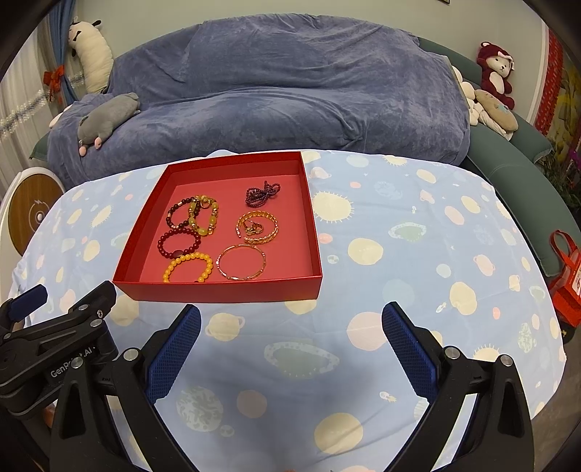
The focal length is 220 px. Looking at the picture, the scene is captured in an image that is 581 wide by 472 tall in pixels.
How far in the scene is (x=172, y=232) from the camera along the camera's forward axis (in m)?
0.30

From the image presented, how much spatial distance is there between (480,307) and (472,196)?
0.28m

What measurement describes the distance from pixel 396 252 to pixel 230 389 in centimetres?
25.9

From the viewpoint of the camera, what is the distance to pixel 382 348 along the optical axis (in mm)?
204

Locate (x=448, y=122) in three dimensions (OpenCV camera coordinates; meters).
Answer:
(0.757, -0.592, 0.772)

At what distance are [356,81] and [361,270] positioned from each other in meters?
1.10

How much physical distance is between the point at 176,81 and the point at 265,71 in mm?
542

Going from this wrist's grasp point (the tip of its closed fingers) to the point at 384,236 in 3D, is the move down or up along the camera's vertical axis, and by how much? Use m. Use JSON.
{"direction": "up", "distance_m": 0.048}

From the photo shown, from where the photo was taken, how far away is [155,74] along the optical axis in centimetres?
89.3

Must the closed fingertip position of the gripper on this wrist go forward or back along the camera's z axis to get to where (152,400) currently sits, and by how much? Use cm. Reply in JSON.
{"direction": "back", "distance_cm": 7.9}

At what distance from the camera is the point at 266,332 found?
0.22 m

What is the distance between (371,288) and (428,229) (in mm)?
154

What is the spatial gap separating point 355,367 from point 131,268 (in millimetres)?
290

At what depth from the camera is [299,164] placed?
36.8 cm

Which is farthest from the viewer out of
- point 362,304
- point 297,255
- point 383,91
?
point 383,91

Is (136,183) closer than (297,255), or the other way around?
(297,255)

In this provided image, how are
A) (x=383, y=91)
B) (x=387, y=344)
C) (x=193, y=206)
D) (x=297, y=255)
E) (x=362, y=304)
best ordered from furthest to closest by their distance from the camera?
(x=383, y=91) → (x=193, y=206) → (x=297, y=255) → (x=362, y=304) → (x=387, y=344)

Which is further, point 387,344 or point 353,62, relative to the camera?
point 353,62

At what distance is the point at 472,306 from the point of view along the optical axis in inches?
8.77

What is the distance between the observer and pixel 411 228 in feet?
1.01

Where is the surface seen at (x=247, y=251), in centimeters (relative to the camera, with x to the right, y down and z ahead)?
(-5.7, 0.9, 28.3)

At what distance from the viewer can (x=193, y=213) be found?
1.059 feet

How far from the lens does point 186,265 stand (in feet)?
0.88

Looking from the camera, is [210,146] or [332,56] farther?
[332,56]

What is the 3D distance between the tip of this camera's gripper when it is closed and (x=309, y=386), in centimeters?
11.4

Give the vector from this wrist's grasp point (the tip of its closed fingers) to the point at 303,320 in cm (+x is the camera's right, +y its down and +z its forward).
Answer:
(1.2, 4.3, 9.9)

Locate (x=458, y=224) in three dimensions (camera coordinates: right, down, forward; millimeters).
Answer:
(291, -36, 315)
